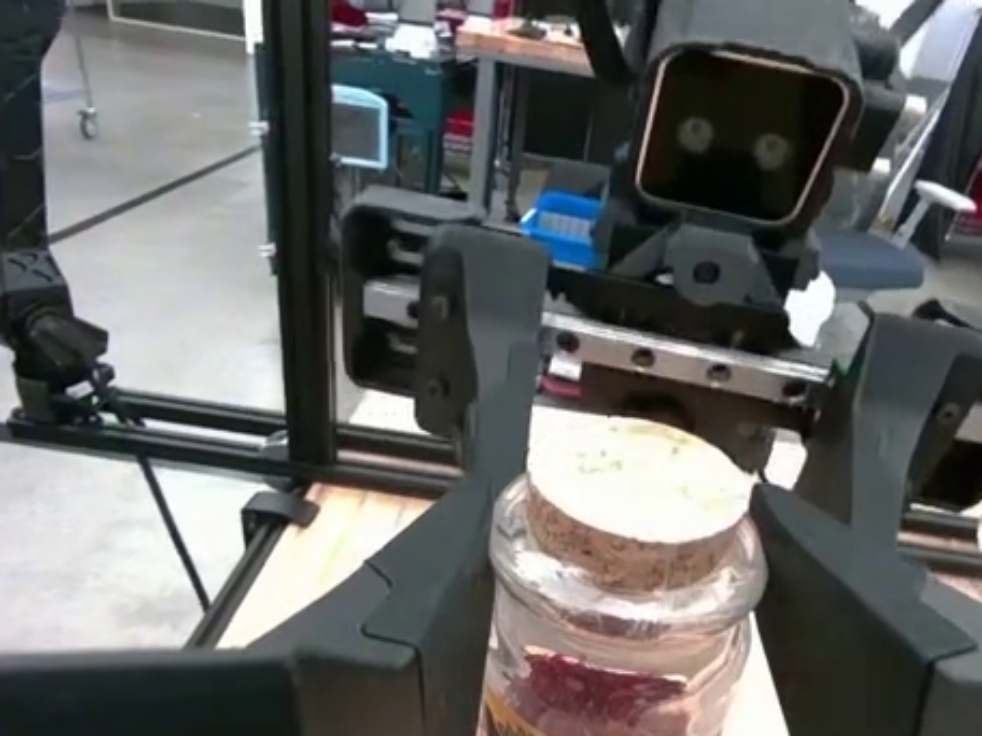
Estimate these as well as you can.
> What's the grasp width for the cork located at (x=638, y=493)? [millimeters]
~27 mm
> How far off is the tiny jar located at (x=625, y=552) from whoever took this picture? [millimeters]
~81 mm
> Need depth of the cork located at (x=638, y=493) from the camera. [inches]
~3 in
